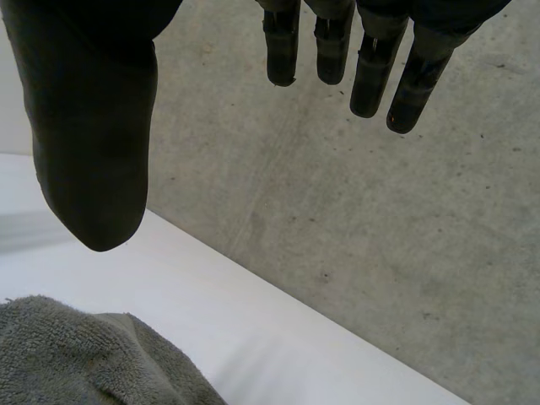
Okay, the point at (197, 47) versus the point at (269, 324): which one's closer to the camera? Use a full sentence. The point at (197, 47) and the point at (269, 324) differ in depth, and the closer of them is the point at (269, 324).
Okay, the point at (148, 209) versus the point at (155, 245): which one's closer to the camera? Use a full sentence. The point at (148, 209) and the point at (155, 245) differ in depth, and the closer of them is the point at (155, 245).
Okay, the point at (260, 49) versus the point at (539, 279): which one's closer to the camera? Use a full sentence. The point at (260, 49) and the point at (539, 279) differ in depth, and the closer of them is the point at (539, 279).
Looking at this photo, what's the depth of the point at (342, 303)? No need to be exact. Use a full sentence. The photo places the point at (342, 303) at a depth of 68 centimetres.
